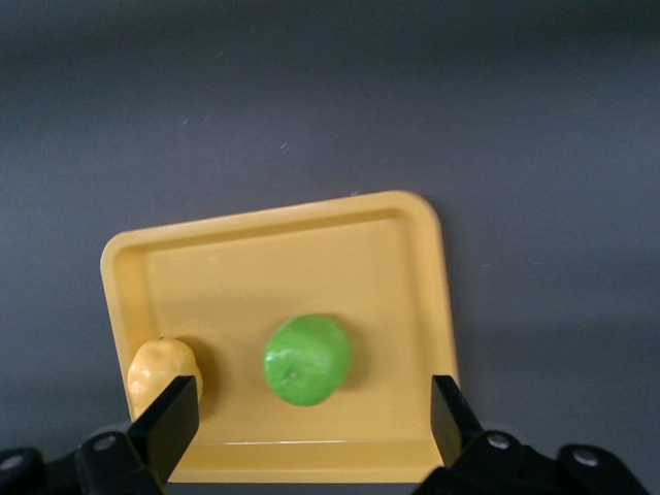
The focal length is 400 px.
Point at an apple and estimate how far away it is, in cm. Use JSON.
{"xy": [307, 350], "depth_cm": 32.8}
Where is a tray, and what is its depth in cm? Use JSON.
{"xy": [211, 284], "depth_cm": 40.0}
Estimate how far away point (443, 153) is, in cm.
34.7
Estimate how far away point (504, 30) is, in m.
0.327
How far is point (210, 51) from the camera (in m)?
0.372
